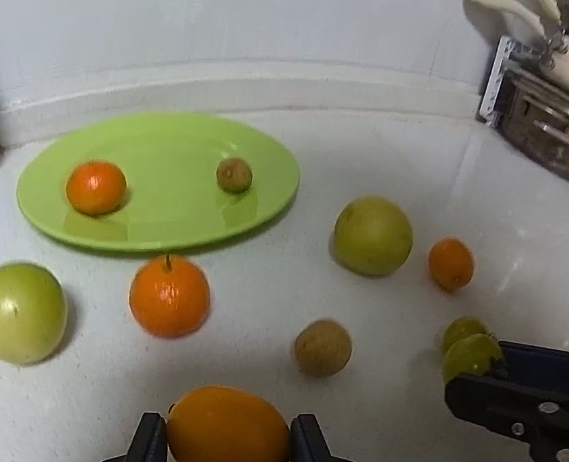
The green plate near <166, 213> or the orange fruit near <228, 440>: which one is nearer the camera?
The orange fruit.
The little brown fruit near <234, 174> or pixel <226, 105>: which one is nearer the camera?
The little brown fruit near <234, 174>.
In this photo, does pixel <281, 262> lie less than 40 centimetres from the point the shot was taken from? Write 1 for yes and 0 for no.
1
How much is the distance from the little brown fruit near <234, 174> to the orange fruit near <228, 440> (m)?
About 0.224 metres.
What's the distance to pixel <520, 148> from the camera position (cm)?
About 58.5 centimetres.
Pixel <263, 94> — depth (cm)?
About 48.3 centimetres.
